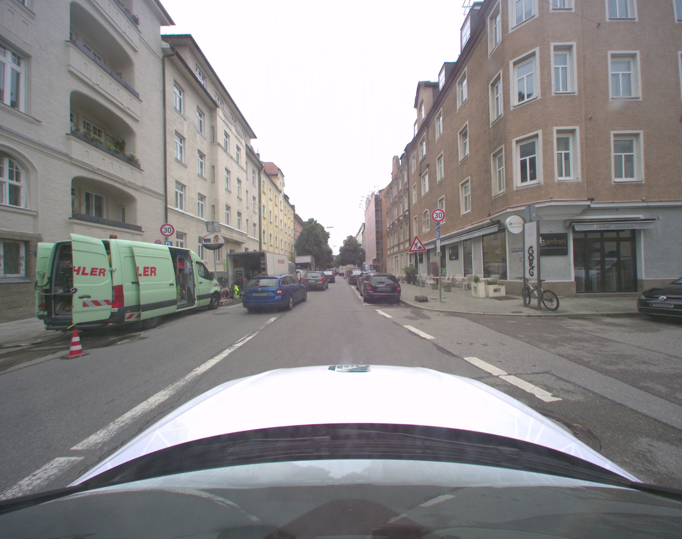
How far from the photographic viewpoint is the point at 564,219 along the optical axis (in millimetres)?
10587

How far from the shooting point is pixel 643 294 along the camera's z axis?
6857 mm

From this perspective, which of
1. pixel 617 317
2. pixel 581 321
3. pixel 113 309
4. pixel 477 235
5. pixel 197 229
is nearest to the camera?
pixel 113 309

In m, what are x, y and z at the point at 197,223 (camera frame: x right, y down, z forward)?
(-12.00, -3.59, 20.69)

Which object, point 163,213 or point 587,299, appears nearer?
point 587,299

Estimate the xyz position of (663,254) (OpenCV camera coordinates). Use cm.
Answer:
(1322, -54, 1062)

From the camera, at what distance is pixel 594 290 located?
10.7 m

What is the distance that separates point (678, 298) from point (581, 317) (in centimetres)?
190

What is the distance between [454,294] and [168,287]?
1251 centimetres

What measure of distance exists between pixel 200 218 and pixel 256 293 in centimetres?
1605

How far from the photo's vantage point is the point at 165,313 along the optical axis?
7997mm

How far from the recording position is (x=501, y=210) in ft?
37.6

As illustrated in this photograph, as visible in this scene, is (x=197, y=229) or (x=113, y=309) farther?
(x=197, y=229)

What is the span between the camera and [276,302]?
910cm

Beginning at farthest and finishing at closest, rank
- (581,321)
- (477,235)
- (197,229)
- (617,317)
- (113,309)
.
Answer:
1. (197,229)
2. (477,235)
3. (617,317)
4. (581,321)
5. (113,309)

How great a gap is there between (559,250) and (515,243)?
1.59m

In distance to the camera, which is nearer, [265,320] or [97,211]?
[265,320]

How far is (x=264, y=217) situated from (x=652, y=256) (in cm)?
3795

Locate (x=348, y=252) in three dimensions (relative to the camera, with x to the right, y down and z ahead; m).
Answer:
(0.81, -4.58, 75.06)

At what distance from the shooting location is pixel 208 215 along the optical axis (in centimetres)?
2240

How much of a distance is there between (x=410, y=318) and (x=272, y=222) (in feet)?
128

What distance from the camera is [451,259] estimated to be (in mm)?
18303

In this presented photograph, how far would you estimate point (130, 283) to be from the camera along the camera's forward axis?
22.7ft
